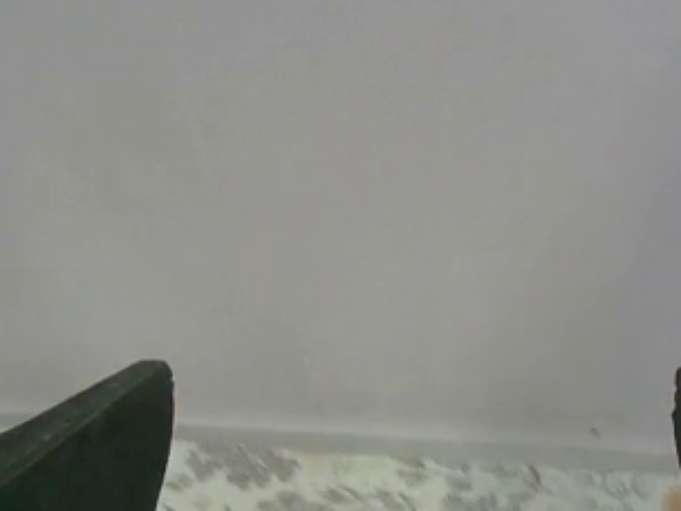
### How much farther away does the spot at column 314, row 417 sit than the spot at column 245, row 10?
5.7 inches

### What is the depth value of the spot at column 258, row 140?
21.1 inches

### Please report the distance between the lens and the spot at column 169, row 106.
21.2 inches

### please estimate depth for the spot at column 343, row 344
23.7 inches

### Camera-to-spot at column 646, row 341 range?
21.7 inches

### Camera-to-spot at column 296, row 348 range?
24.2 inches

### The spot at column 296, row 348 is how far from the spot at column 169, row 106?
7.3 inches

